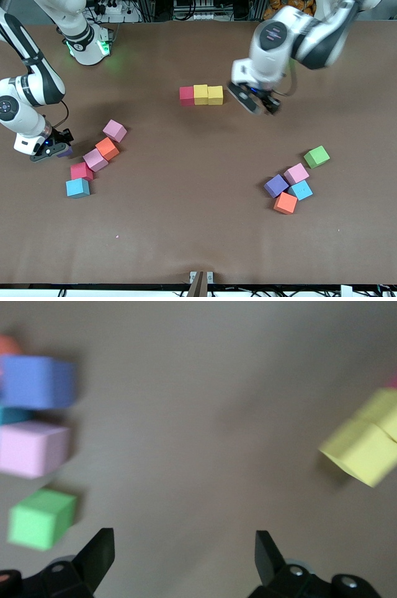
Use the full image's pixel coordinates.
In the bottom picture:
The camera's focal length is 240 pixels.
1. Which is closer to the camera if you compare the surface at (x=217, y=488) and the yellow block at (x=366, y=446)?
The yellow block at (x=366, y=446).
2. Which is closer to the camera if you compare the surface at (x=35, y=310) and the surface at (x=297, y=567)?
The surface at (x=297, y=567).
3. Which is closer to the camera if you compare the surface at (x=349, y=457) and the surface at (x=231, y=531)?
The surface at (x=349, y=457).
